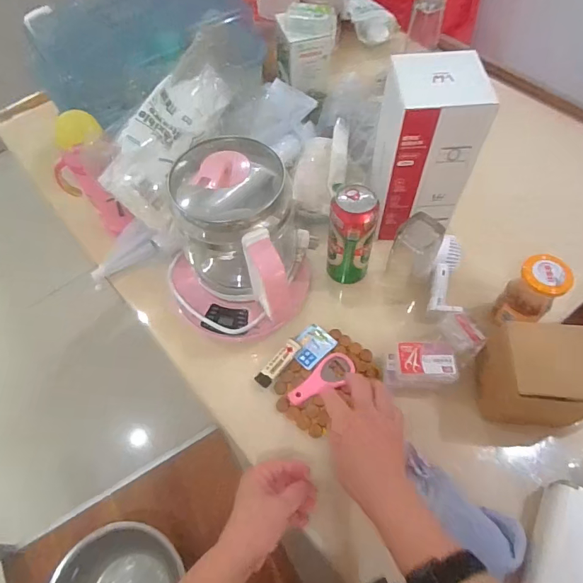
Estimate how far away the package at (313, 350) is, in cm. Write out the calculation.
Endpoints: (297, 362), (327, 332)
Real size ~ 6.1 cm
Size in the image = sqrt((327 - 297)**2 + (362 - 332)**2) = 42 px
Focal length ~ 430 px
Distance from the camera = focal length * real size / size in the image = 430 * 6.1 / 42 = 62.5 cm
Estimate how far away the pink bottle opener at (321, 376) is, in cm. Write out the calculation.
Endpoints: (294, 406), (347, 355)
Real size ~ 9.9 cm
Size in the image = sqrt((347 - 294)**2 + (406 - 355)**2) = 74 px
Distance from the camera = focal length * real size / size in the image = 430 * 9.9 / 74 = 57.5 cm
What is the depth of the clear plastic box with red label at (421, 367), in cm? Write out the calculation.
Endpoints: (384, 367), (457, 365)
Real size ~ 9.6 cm
Size in the image = sqrt((457 - 384)**2 + (367 - 365)**2) = 73 px
Distance from the camera = focal length * real size / size in the image = 430 * 9.6 / 73 = 56.5 cm
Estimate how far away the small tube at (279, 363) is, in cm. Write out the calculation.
Endpoints: (297, 341), (259, 385)
Real size ~ 8.1 cm
Size in the image = sqrt((297 - 259)**2 + (385 - 341)**2) = 58 px
Distance from the camera = focal length * real size / size in the image = 430 * 8.1 / 58 = 60.1 cm
